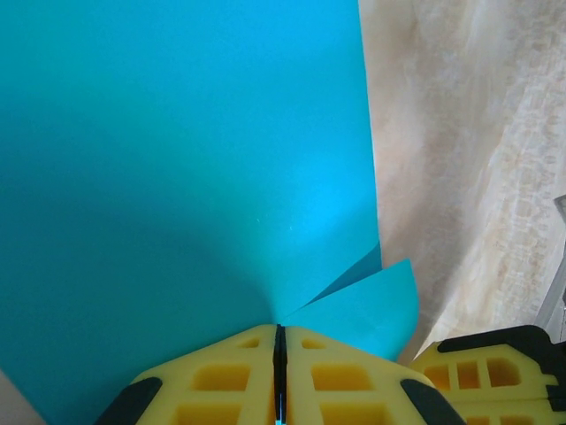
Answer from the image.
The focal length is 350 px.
Question: Give the depth of the paper at pixel (177,177) relative to the camera. [m]
Answer: 0.068 metres.

Question: Depth to point (518,156), please. [m]
Answer: 0.235 metres.

Question: Looking at this photo, what's the depth of point (240,264), in m?
Answer: 0.083 metres.

Question: Depth to point (123,147), please. [m]
Answer: 0.060 metres.

Question: Point (302,125): how much farther than point (155,226), in m?
Answer: 0.022 metres.

Question: How far away does point (171,362) sit from the point where this was shot, in m?
Answer: 0.069 metres.

Question: the depth at point (333,134), in m?
Answer: 0.098 metres.

Question: What's the 3D distance the paper at pixel (177,177) to point (123,147), in m?
Answer: 0.012 metres.

